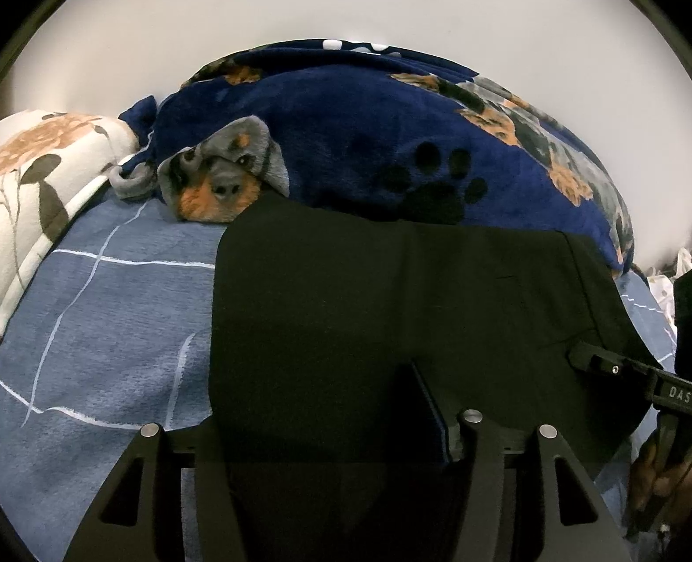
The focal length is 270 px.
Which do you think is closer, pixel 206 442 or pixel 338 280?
pixel 206 442

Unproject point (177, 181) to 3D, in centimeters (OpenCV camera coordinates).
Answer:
(-13.0, -7.8, 17.0)

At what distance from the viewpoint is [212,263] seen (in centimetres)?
15.7

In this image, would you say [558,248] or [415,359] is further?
[558,248]

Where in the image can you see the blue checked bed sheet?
(108,329)

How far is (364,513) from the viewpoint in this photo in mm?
70

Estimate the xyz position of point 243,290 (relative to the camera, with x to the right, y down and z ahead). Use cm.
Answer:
(-4.3, 0.4, 10.8)

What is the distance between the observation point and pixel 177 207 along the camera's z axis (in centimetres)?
17.2

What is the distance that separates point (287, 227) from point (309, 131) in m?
0.076

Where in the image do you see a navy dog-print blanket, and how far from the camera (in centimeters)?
(389,140), 16.3 centimeters

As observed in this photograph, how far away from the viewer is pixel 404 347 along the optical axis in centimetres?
11.6

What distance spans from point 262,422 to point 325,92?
0.206 m

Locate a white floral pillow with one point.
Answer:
(38,179)

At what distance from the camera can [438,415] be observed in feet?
0.247

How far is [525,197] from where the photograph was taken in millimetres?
183

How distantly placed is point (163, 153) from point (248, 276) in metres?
0.196

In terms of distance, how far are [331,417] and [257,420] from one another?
0.086ft

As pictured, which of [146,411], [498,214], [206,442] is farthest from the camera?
[498,214]

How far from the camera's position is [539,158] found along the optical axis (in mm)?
184

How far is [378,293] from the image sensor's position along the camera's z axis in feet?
0.408
